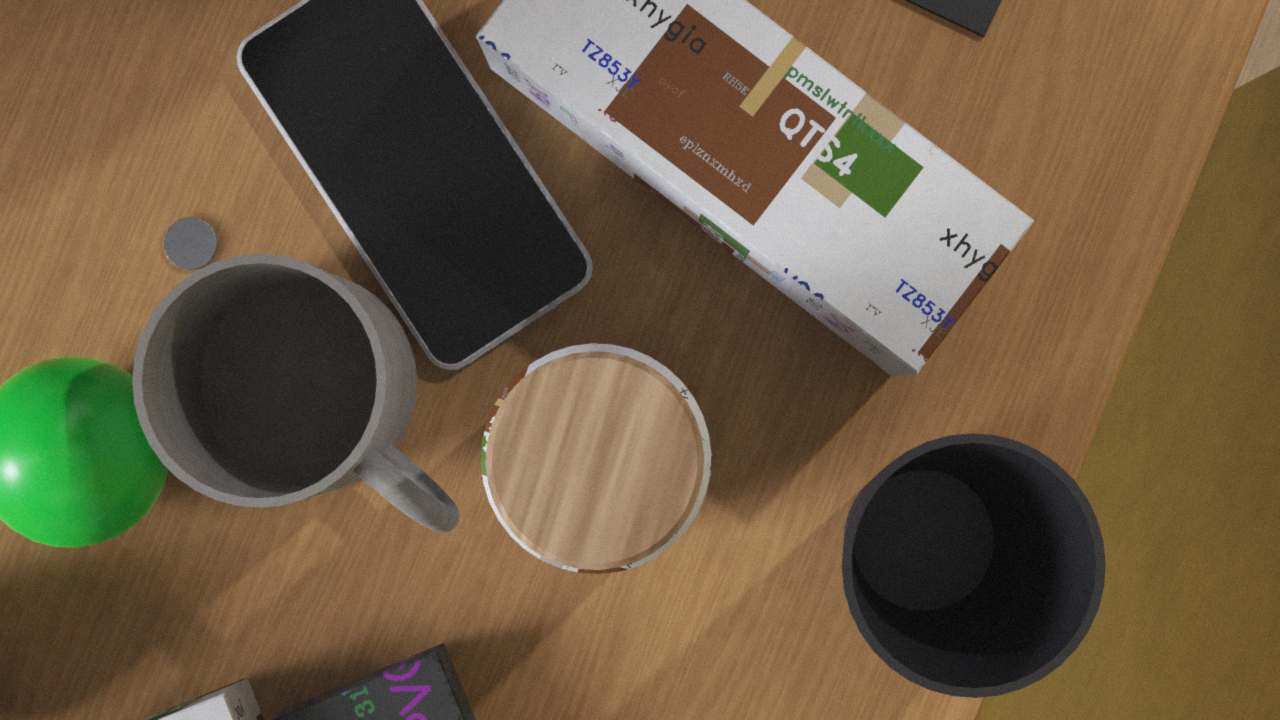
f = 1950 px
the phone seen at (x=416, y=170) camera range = 70.9 centimeters
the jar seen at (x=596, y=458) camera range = 57.0 centimeters
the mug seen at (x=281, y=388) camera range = 71.1 centimeters
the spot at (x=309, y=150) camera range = 70.9 centimeters
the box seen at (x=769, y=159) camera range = 65.0 centimeters
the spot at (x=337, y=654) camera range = 71.4 centimeters
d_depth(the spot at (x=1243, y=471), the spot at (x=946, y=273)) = 49.7 centimeters
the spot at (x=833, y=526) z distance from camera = 71.5 centimeters
